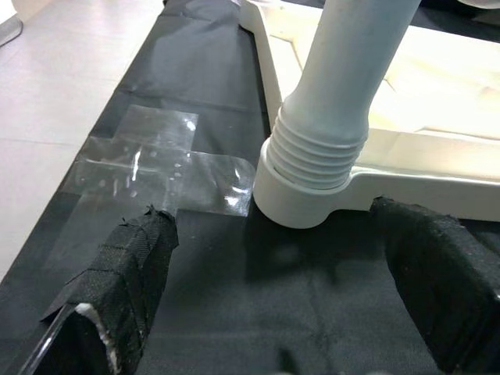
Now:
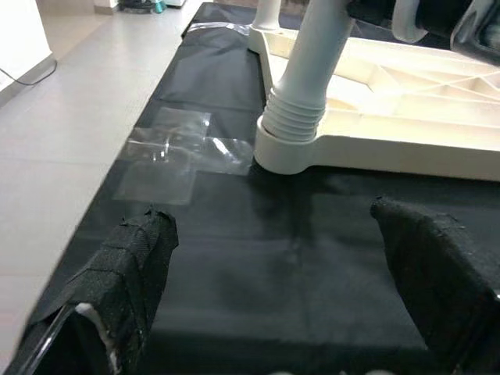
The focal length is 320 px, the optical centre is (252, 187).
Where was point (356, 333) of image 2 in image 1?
out of view
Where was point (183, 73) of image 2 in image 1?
[163, 55]
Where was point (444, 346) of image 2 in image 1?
on the gripper
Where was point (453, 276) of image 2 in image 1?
on the gripper
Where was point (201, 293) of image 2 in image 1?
out of view
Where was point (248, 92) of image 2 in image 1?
[245, 85]
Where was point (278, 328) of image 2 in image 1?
out of view
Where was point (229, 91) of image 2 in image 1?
[220, 83]
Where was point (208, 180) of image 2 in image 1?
[192, 226]
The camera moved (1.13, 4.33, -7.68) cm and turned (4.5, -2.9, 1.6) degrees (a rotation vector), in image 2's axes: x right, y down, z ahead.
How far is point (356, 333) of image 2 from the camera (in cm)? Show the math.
Same point in image 1: out of view, so can't triangulate
Depth by eye ≈ 17.8 cm
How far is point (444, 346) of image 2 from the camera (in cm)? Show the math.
Same point in image 1: it moves with the camera, so can't triangulate
Depth by eye ≈ 6.9 cm
